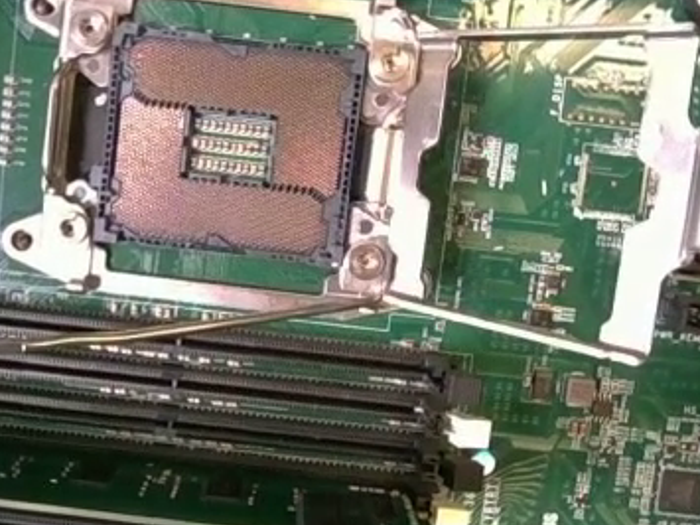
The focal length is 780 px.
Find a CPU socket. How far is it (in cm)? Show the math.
Position in the image: (198, 141)
Edges: (48, 125), (419, 165)
Apparent span = sqrt((419 - 48)**2 + (165 - 125)**2) = 373 px
True span ~ 8.5 cm
Depth = focal length * true span / apparent span = 780 * 8.5 / 373 = 17.8 cm
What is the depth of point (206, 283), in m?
0.188
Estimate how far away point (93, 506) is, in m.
0.161
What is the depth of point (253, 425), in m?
0.189
